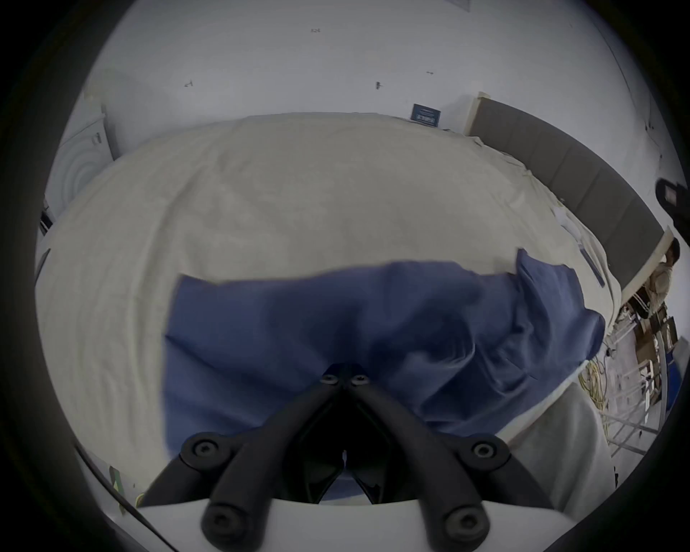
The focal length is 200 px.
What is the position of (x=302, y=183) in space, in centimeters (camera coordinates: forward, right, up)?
(24.9, -5.8, 12.5)

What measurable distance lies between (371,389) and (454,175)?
1.423ft

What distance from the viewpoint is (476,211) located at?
273 mm

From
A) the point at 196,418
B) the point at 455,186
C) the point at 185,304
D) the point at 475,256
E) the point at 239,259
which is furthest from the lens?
the point at 455,186

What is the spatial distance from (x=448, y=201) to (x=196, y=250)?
0.335 meters

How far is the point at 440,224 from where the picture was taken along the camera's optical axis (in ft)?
0.759

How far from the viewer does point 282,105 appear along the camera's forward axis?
0.761 m

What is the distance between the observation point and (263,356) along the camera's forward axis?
0.116 metres

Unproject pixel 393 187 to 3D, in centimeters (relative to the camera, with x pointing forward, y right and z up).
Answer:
(27.1, 6.9, 12.9)

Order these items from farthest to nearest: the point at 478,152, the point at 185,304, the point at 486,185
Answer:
the point at 478,152 → the point at 486,185 → the point at 185,304

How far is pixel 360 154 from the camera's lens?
344 millimetres

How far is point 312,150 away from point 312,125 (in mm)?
268

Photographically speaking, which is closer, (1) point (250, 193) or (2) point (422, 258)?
(2) point (422, 258)

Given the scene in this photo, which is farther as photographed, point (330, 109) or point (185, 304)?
point (330, 109)

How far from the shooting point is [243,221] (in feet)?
0.631

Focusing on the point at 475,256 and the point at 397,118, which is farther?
the point at 397,118

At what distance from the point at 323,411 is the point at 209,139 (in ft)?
2.134

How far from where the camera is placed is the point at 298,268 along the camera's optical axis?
0.542ft

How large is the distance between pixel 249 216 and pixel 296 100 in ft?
3.301

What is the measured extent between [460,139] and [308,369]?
3.474 ft

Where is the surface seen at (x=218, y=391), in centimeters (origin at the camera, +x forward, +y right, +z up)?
(9.8, -7.9, -7.1)

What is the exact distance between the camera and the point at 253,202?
214mm

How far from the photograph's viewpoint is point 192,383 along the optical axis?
9.4cm
